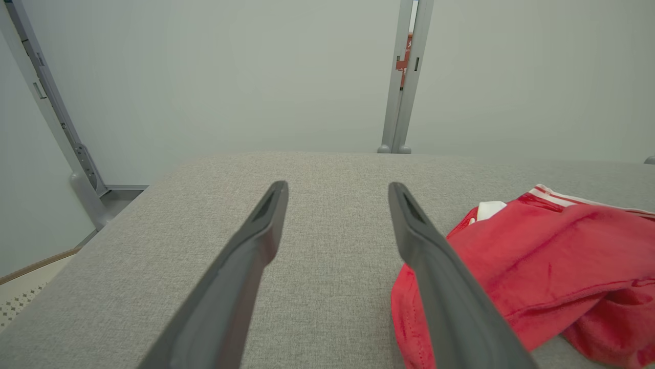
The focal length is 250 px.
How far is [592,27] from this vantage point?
627 millimetres

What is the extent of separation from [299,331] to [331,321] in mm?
26

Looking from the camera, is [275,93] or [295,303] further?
[275,93]

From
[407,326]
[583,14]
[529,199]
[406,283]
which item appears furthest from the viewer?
[583,14]

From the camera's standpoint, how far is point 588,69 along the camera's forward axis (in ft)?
2.239

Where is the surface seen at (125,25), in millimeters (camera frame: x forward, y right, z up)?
(607, -516, 387)

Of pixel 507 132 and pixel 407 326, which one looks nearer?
pixel 407 326

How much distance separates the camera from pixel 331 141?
0.790 m

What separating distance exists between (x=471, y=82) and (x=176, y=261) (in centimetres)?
80.1

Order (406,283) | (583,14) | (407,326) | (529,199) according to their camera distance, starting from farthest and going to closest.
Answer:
(583,14)
(529,199)
(406,283)
(407,326)

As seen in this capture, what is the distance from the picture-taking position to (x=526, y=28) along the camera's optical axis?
0.630m

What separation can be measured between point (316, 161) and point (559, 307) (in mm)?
329

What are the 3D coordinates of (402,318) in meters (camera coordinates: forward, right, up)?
(0.165, 0.049, -0.094)

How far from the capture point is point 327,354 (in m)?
0.176

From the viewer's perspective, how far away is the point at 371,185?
35.1 cm

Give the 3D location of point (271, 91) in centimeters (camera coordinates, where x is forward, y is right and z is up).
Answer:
(70.7, -16.0, 24.3)

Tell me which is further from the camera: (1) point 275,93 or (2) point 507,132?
(2) point 507,132

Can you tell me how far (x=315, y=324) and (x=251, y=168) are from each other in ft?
0.877

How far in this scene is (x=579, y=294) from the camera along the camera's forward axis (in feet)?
0.516

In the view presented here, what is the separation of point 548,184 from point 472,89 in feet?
1.442

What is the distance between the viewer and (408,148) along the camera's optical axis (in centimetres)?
80.4

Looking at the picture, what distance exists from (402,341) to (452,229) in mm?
158

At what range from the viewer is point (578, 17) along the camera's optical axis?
0.615m
